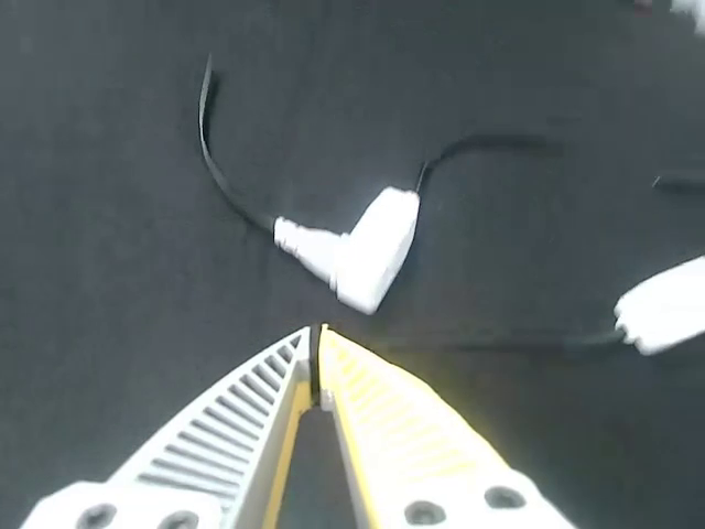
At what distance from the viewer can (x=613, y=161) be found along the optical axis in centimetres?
30.4

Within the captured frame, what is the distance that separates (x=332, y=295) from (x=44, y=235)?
5.44 inches

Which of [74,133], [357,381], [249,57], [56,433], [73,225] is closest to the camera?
[357,381]

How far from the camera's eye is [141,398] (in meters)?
0.209

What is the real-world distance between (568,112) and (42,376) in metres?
0.322

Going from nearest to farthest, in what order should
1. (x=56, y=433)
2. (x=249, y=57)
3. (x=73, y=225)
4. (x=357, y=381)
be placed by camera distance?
(x=357, y=381) → (x=56, y=433) → (x=73, y=225) → (x=249, y=57)

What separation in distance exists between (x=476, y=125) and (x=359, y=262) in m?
0.139

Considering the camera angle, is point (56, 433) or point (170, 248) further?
point (170, 248)

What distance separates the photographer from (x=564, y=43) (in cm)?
34.8

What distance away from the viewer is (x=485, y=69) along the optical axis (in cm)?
32.6

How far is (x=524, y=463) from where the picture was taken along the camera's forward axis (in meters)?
0.216

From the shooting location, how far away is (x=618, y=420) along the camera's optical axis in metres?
0.230

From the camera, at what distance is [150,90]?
28.4 cm

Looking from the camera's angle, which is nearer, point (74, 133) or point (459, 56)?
point (74, 133)

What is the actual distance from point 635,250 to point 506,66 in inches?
5.62

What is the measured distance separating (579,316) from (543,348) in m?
0.029

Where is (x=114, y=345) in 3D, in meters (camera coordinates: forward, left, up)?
(0.217, 0.098, -0.038)

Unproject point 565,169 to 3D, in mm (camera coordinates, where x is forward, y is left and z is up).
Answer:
(297, -133, 53)

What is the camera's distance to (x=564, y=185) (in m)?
0.291

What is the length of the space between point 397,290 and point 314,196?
0.067 metres

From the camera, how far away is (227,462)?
0.277ft

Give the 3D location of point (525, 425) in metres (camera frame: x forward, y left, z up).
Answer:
(0.224, -0.082, -0.074)

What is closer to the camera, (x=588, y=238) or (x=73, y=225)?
(x=73, y=225)
